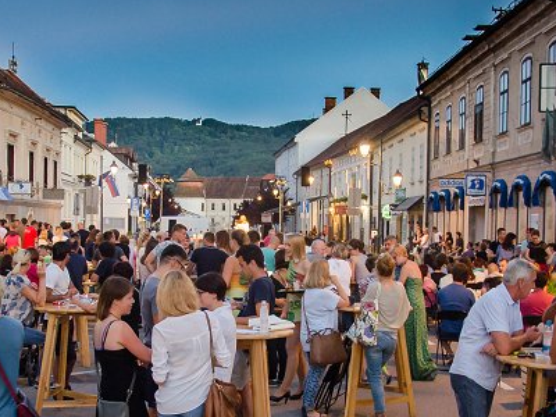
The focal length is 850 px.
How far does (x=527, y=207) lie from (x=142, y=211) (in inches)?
1928

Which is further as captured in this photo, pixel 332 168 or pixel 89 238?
pixel 332 168

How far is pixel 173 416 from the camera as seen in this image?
554 cm

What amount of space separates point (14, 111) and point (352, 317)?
106ft

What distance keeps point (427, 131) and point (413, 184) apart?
13.2ft

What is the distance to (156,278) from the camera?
312 inches

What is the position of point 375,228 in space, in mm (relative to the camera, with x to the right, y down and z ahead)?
(6020, 1266, 53161)

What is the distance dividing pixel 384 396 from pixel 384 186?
44854 mm

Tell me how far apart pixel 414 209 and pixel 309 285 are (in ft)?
119

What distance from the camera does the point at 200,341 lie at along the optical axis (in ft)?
18.0

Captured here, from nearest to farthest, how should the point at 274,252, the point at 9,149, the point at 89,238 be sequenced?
1. the point at 274,252
2. the point at 89,238
3. the point at 9,149

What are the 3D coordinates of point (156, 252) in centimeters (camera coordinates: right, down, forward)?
(-160, 57, 1101)

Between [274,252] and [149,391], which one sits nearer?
[149,391]

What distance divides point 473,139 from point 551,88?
10624mm

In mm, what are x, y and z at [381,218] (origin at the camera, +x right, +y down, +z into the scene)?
(5753, 600, 48106)

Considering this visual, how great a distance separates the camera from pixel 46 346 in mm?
8853

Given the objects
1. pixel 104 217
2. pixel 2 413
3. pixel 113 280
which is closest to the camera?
pixel 2 413

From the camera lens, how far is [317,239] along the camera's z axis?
12787 mm

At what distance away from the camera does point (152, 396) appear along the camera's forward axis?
578 cm

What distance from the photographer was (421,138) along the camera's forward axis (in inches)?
1735

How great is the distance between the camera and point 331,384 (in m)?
9.10

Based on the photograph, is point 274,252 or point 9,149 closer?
point 274,252

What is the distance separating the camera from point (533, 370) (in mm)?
6193
